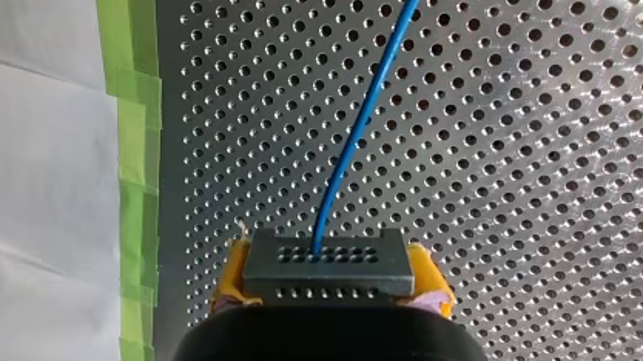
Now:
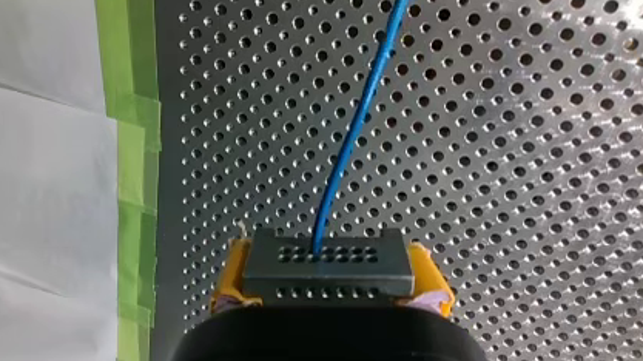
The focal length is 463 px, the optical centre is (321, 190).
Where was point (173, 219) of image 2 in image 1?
[175, 199]
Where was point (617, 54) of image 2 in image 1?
[629, 29]
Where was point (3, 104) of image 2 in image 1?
[2, 81]
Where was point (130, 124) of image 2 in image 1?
[130, 101]
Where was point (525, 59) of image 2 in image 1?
[534, 34]
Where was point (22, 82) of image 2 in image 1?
[20, 59]
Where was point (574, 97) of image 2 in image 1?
[583, 74]
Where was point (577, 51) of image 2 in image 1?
[587, 26]
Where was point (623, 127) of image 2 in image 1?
[633, 104]
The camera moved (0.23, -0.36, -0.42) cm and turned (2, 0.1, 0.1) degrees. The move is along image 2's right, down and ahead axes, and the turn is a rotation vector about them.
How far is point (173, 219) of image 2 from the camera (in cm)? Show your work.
In image 1: (175, 199)
Lens distortion: small
With the camera's turn undone = (175, 199) rotated by (-2, -0.1, -0.1) degrees = (174, 215)
Shift in y = 215 − 219 = -4 px, too small to triangulate
Depth ≈ 44.2 cm
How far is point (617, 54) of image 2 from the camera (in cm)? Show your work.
In image 1: (629, 29)
Lens distortion: small
With the camera's turn undone = (629, 29) rotated by (-2, -0.1, -0.1) degrees = (624, 47)
Shift in x = 624 − 617 = 7 px, too small to triangulate
Depth ≈ 30.4 cm
